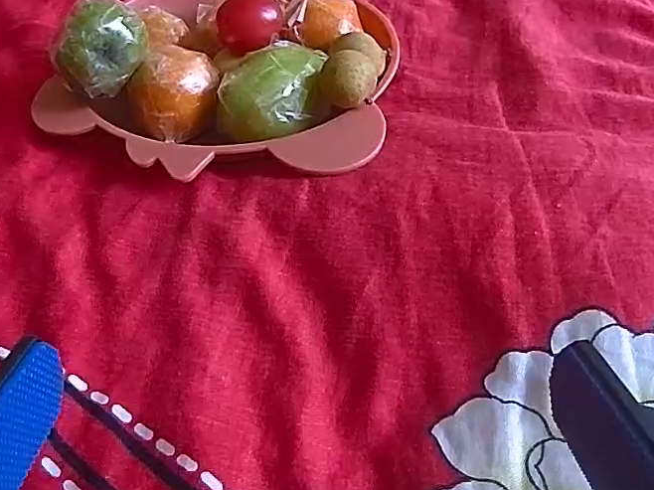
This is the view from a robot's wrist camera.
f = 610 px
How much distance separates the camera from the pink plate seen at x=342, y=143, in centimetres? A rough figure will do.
Roughly 23 cm
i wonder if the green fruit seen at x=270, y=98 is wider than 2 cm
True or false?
True
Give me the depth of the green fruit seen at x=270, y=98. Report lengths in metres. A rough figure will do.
Roughly 0.24 m
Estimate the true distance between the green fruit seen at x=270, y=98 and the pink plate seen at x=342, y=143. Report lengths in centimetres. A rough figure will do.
Roughly 3 cm
